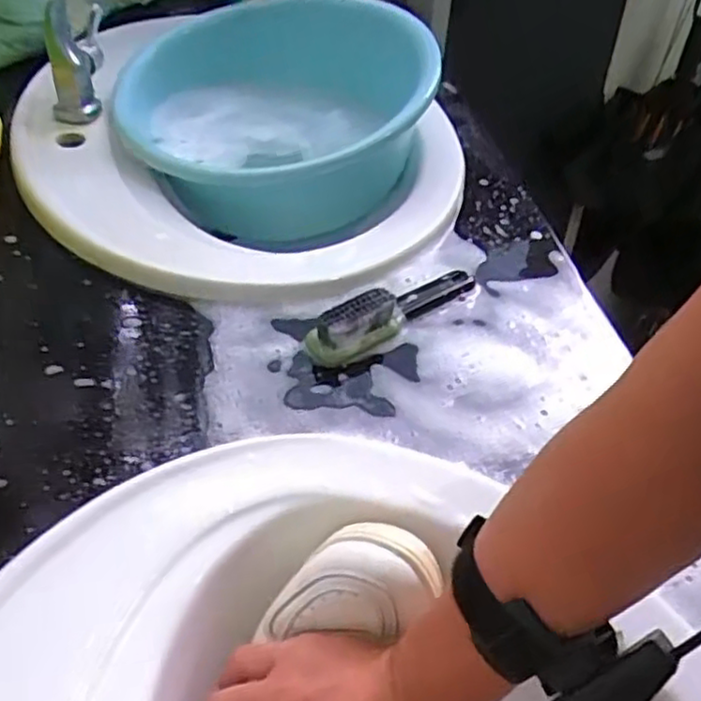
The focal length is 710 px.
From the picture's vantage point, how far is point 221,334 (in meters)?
0.540

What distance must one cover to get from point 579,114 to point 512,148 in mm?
118

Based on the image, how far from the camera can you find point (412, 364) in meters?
0.547

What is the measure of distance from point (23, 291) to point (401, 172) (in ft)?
1.306

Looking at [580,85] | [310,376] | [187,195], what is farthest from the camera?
[580,85]

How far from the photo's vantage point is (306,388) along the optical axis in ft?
1.676

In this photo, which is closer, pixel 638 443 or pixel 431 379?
pixel 638 443

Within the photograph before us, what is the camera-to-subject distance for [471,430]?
0.504 metres

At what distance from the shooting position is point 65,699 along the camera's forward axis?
0.348 meters

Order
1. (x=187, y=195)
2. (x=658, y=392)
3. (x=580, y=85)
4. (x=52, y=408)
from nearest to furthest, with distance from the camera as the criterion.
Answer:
(x=658, y=392)
(x=52, y=408)
(x=187, y=195)
(x=580, y=85)

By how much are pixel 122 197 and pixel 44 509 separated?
32.1 cm

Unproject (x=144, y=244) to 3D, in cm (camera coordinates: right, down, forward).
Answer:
(-17.2, -8.8, 58.5)

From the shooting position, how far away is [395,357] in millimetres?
550

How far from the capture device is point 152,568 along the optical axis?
392mm

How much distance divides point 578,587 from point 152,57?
2.219 feet

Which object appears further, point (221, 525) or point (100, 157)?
point (100, 157)

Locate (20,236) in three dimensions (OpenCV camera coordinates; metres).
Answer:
(-0.281, -0.096, 0.593)

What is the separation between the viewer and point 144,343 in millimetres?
523

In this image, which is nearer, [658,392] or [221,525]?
[658,392]

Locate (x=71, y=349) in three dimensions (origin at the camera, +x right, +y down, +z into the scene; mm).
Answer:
(-203, -1, 510)

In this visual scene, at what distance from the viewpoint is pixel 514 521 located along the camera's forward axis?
338 millimetres

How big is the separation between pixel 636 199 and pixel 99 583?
115.6cm

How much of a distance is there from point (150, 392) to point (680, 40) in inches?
41.89
